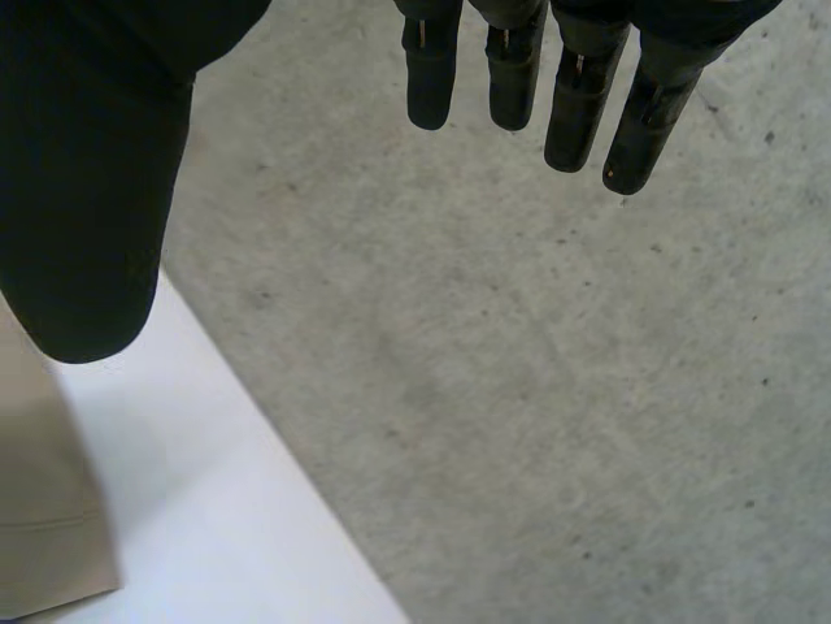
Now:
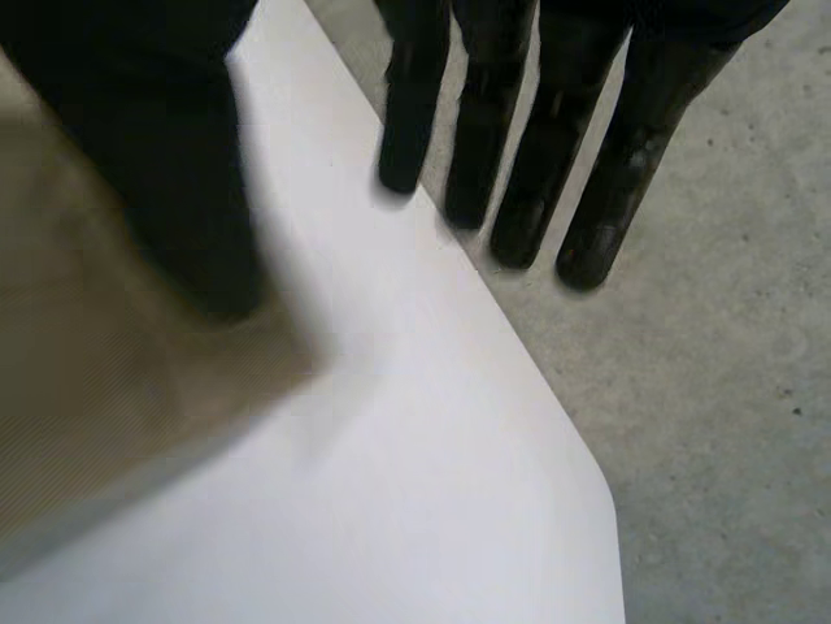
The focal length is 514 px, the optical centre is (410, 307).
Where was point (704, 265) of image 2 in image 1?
[492, 423]
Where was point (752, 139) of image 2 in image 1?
[518, 311]
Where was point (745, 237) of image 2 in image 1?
[524, 396]
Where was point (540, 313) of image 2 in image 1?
[346, 476]
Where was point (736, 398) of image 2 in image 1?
[535, 548]
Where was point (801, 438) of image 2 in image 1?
[594, 581]
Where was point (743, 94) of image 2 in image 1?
[506, 272]
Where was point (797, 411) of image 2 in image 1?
[587, 555]
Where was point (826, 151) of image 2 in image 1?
[575, 322]
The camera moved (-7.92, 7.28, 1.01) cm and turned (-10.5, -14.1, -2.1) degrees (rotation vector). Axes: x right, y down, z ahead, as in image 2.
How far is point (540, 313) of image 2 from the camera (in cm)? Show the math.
In image 1: (346, 476)
Lens distortion: small
Without the rotation = (346, 476) rotated by (10.5, 14.1, 2.1) degrees = (469, 376)
Disparity in x = 469 - 540 = -71 px
Pixels from centre = 469 - 410 = 59 px
Depth = (focal length * move right - pixels from centre * move ahead) / disparity = (514 * (-7.92) - 59 * 1.01) / (-71) = (-4070.88 - 59.59) / (-71) = -4130.47 / (-71) = 58.2 cm
